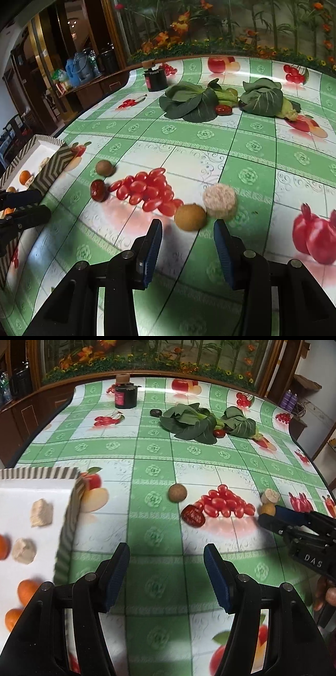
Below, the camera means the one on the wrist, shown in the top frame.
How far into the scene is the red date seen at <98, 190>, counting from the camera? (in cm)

15.8cm

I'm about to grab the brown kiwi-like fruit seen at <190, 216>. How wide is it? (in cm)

2.7cm

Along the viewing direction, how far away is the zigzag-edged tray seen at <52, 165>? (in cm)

19.7cm

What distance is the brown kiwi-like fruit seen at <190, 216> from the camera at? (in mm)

120mm

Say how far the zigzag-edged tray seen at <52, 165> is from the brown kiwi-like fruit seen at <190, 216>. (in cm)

24.5cm

